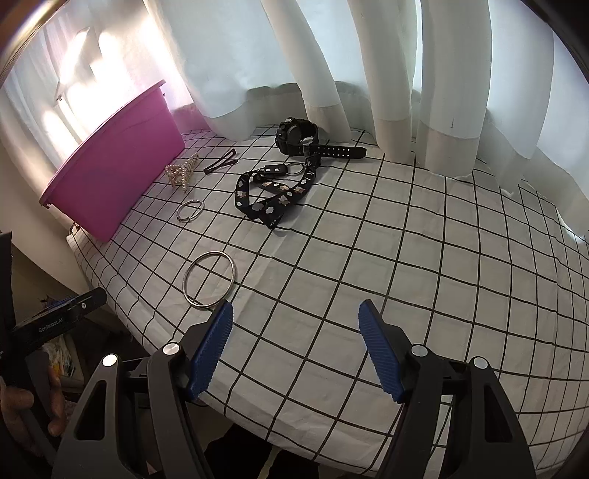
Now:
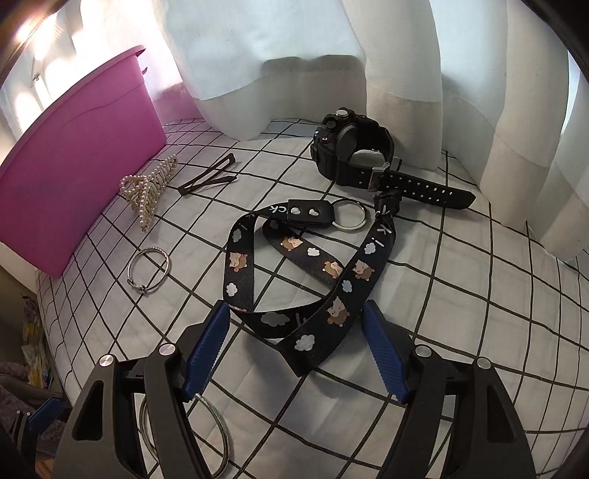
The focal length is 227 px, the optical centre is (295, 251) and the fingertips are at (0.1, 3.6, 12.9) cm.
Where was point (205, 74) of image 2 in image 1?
[214, 103]
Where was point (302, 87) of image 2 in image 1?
[273, 105]
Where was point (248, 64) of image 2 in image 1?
[238, 93]
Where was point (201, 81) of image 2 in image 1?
[212, 106]
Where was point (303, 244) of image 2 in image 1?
[272, 183]
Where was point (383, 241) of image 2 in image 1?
[310, 177]
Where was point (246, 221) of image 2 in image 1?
[244, 177]
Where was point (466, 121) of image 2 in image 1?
[368, 109]
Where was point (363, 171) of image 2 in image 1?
[299, 147]
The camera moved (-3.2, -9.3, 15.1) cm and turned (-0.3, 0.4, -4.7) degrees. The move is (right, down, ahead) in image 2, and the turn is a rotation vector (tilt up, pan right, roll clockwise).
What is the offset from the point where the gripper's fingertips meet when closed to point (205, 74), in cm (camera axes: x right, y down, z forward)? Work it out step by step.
Same point in image 1: (214, 103)
Lens distortion: too large to triangulate
Estimated depth ~ 17.6 cm
Right of the camera ~ -9.8 cm
Down from the camera ~ -19.3 cm
Offset = (right, down, depth) - fingertips = (-9.8, -19.3, 17.6) - (0.1, 3.6, 12.9) = (-9.9, -22.9, 4.7) cm
Is that point where the fingertips would close? no
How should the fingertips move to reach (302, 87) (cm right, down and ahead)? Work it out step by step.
Same point in image 1: (273, 105)
Lens distortion: too large to triangulate
Estimated depth ~ 21.9 cm
Right of the camera ~ 0.8 cm
Down from the camera ~ -19.6 cm
Offset = (right, down, depth) - fingertips = (0.8, -19.6, 21.9) - (0.1, 3.6, 12.9) = (0.7, -23.2, 9.0) cm
Is that point where the fingertips would close? no
